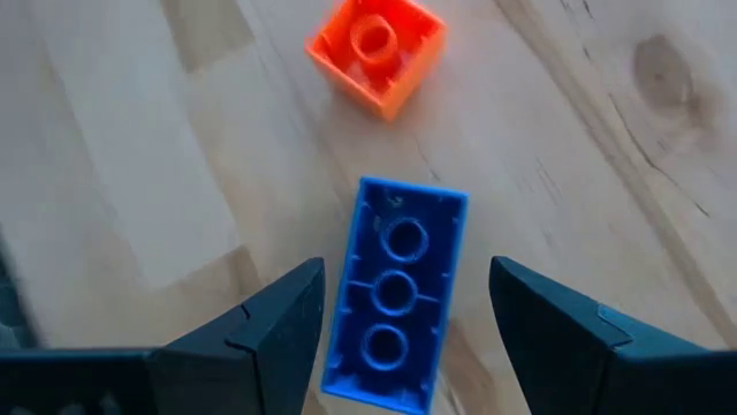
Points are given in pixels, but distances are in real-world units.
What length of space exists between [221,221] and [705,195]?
16.3 cm

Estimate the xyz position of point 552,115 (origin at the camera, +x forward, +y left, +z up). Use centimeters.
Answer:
(12.4, -5.9, 3.1)

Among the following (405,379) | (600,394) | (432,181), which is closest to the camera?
(600,394)

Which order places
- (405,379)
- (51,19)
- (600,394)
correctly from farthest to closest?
(51,19)
(405,379)
(600,394)

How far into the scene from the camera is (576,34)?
124mm

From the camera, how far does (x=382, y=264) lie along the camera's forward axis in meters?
0.110

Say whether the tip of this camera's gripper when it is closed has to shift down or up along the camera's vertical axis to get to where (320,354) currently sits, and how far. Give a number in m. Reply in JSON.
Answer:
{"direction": "down", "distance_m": 0.032}

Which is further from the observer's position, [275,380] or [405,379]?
[405,379]

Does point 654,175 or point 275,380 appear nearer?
point 275,380

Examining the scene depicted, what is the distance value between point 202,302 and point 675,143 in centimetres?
17.1

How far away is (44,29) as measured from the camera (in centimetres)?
15.6

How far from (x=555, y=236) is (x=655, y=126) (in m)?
0.048

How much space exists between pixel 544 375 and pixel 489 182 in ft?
0.213

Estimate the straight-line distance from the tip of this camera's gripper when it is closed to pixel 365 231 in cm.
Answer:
1.8

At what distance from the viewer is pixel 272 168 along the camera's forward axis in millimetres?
137

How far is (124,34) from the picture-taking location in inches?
5.92

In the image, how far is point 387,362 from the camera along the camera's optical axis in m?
0.108

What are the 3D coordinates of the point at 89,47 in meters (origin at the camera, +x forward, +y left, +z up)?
(0.152, 0.119, 0.067)

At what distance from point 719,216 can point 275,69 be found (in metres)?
0.157

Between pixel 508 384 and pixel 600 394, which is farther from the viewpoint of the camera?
pixel 508 384

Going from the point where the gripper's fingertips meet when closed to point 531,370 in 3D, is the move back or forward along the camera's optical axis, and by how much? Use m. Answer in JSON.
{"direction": "back", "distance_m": 0.027}

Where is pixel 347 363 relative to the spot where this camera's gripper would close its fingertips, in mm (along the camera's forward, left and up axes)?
(0, 19, -27)

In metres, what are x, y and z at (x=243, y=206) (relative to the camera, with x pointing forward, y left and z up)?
(0.137, 0.049, 0.001)

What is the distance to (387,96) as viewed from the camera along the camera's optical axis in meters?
0.110

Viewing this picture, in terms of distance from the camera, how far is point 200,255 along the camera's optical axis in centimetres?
13.8

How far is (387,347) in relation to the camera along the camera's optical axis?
109 millimetres

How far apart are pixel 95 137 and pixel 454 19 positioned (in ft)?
0.484
